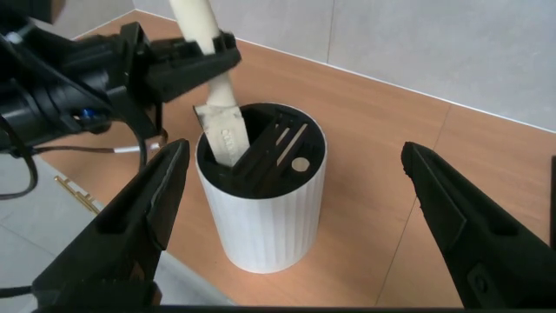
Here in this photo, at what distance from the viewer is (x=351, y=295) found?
40.4 cm

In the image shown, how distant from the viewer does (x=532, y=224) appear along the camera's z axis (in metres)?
0.453

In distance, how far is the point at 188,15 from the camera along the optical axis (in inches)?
8.37

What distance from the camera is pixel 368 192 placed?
511 mm

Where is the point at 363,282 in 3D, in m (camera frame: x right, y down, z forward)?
(0.128, 0.187, 0.414)

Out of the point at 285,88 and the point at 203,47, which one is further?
the point at 285,88

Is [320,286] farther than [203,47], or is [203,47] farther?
[320,286]

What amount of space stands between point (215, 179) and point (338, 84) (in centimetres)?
52.8

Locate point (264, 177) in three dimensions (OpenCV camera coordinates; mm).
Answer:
(-12, 23, 285)

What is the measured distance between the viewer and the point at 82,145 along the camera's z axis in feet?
2.127

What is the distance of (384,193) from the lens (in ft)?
1.668

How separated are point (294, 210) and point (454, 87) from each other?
564 mm

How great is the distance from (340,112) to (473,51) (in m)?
0.293

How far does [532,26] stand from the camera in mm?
500

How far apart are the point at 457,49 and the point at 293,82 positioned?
1.218ft

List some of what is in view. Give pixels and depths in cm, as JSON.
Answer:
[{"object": "holder", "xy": [264, 196], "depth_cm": 27.4}, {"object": "knife", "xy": [222, 92], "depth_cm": 26.1}]

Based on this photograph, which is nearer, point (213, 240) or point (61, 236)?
point (213, 240)

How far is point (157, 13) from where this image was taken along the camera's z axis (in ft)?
3.393
